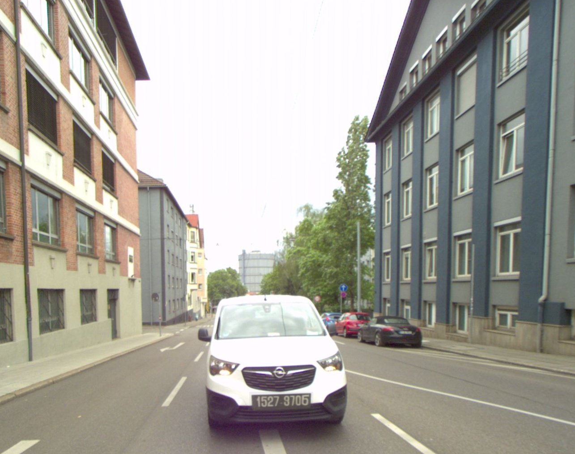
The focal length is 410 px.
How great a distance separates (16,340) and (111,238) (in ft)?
38.2

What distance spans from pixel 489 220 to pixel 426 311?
7.02 meters

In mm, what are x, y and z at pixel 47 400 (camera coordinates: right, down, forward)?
(-4943, 3478, 7270)

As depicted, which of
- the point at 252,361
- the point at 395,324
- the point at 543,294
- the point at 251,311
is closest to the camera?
the point at 252,361

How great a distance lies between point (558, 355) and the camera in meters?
13.7

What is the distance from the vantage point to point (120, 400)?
7.07 meters

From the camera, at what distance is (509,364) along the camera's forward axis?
12786 mm

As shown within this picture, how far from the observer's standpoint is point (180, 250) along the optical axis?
5001cm

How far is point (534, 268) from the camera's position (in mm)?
15313

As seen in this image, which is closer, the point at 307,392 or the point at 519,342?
the point at 307,392

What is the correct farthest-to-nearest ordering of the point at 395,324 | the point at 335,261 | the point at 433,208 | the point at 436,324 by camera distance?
the point at 335,261
the point at 433,208
the point at 436,324
the point at 395,324

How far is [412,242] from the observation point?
25.2m

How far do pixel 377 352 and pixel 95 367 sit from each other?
10.4 metres

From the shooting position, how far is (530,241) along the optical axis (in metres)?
15.7

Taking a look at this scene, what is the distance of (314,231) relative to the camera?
51239mm

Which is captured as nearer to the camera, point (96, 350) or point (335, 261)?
point (96, 350)

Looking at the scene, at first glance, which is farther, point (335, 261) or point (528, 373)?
point (335, 261)

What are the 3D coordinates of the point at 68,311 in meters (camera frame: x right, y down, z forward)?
(-8.59, 3.19, 14.58)

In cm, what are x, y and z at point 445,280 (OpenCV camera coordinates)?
(750, 276, 2091)

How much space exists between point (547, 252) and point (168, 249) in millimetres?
33372

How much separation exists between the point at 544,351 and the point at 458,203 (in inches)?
326

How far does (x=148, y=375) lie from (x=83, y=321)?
815cm

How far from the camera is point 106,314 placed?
1927 centimetres
